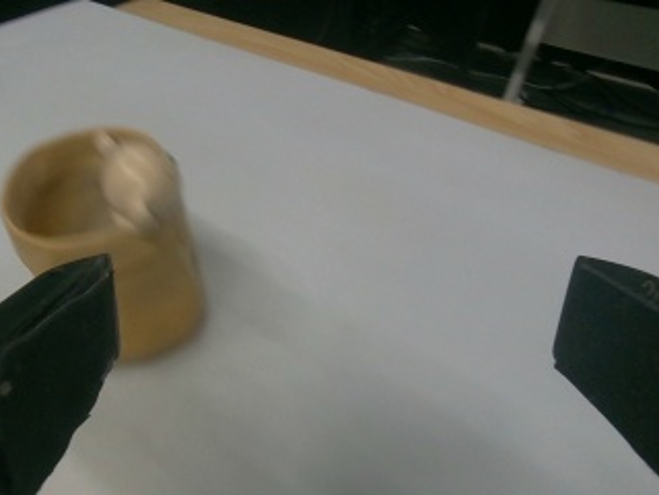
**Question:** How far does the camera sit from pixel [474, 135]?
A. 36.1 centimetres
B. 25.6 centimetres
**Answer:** A. 36.1 centimetres

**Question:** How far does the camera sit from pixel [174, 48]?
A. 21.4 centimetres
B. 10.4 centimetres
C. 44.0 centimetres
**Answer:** C. 44.0 centimetres

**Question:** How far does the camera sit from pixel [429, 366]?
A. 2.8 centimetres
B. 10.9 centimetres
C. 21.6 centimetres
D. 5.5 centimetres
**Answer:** C. 21.6 centimetres

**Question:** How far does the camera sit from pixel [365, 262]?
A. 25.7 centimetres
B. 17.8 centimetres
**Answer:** A. 25.7 centimetres

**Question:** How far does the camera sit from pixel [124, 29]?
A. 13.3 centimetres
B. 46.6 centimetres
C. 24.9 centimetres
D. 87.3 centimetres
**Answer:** B. 46.6 centimetres

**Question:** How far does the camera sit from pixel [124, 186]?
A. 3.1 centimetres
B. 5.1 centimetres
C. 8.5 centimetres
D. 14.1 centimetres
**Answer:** D. 14.1 centimetres

